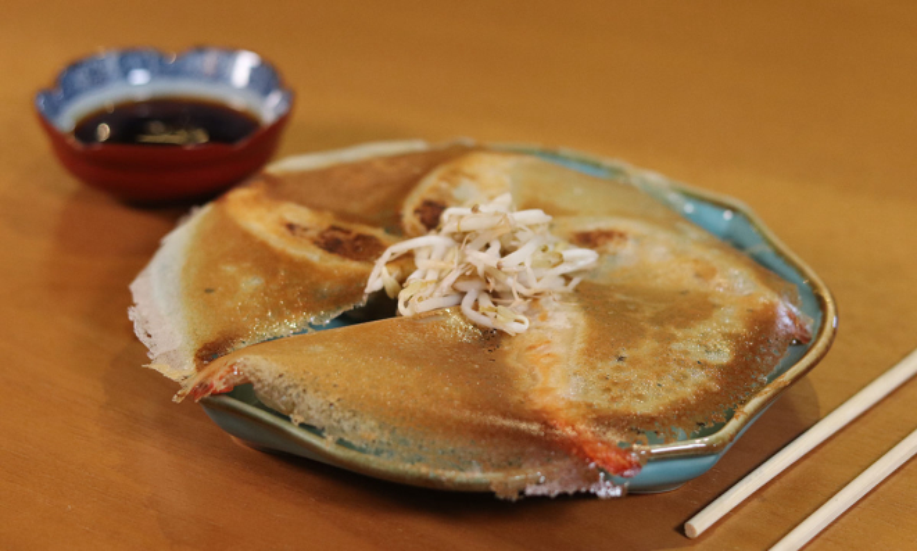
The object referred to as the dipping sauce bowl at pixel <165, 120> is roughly 9.7 cm long.
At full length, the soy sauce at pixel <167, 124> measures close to 7.3 cm.
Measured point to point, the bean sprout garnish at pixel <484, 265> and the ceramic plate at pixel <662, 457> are 8.1 cm apart.
